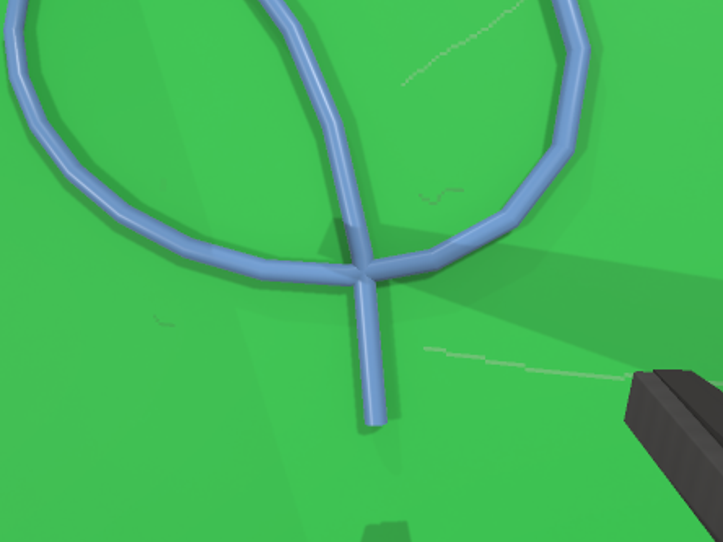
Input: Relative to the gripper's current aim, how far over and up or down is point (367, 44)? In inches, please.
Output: 1.4 right / 1.0 up
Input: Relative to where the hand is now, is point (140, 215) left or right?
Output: left
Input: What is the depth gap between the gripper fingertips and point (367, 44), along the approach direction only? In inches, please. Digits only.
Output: 3.1
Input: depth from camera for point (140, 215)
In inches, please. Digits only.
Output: 5.9
